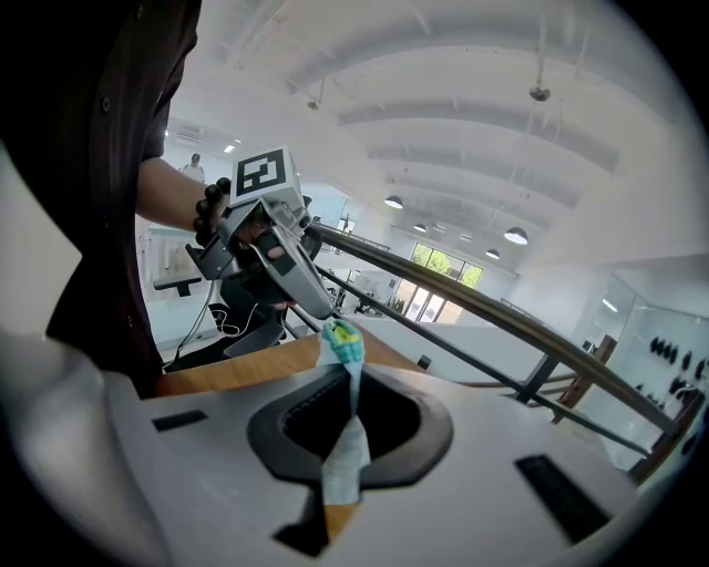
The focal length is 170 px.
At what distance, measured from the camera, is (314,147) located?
11.924 feet

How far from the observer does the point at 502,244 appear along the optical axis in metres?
4.63

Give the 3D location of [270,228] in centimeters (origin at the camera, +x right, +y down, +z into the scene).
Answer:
(-8.0, -4.8, 14.5)

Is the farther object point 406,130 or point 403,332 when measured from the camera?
point 406,130

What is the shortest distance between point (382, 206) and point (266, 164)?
22.788 feet

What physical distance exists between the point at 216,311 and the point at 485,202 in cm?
596.6

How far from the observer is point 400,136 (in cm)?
312.3

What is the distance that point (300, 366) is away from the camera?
35.2 centimetres

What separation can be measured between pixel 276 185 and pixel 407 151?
4890 millimetres

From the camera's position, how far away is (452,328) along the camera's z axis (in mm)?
1769

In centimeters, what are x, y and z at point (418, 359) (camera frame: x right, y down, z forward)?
(88.1, 111.8, 209.5)

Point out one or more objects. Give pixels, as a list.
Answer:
- pouch (343, 346)

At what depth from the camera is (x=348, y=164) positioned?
4.46m

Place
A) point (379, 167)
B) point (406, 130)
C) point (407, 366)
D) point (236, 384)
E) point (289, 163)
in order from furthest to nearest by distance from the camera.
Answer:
point (379, 167)
point (406, 130)
point (407, 366)
point (236, 384)
point (289, 163)

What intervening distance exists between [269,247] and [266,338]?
0.48 metres

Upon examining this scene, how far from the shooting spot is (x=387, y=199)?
4086 mm

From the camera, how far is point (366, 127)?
3.19 meters

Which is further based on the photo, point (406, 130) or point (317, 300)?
point (406, 130)
